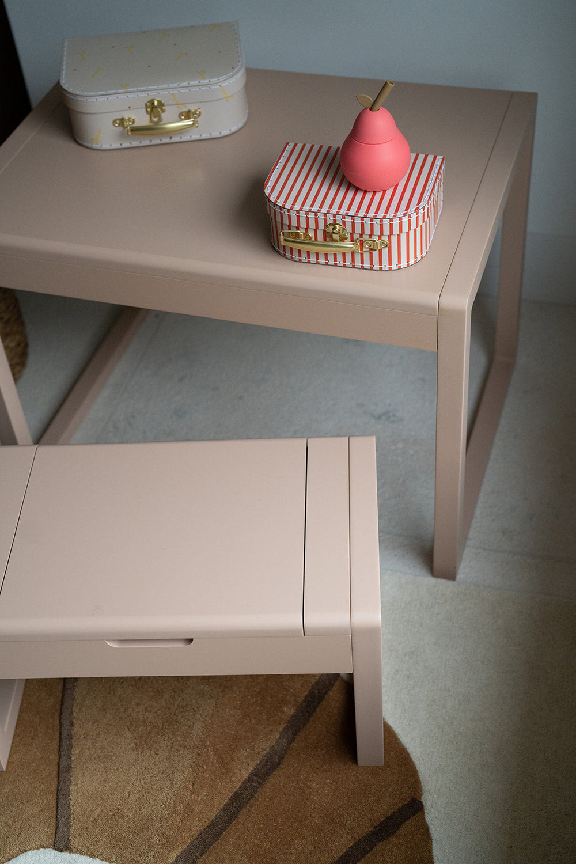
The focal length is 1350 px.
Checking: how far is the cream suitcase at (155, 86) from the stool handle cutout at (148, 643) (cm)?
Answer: approximately 82.9cm
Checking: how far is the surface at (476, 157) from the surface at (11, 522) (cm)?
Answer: approximately 84.5cm
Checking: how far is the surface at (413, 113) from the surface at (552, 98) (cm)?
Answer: approximately 33.2cm
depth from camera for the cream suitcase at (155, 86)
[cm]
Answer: approximately 199.3cm
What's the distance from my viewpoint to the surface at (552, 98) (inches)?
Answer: approximately 89.4in
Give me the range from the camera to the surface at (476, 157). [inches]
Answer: approximately 77.6in
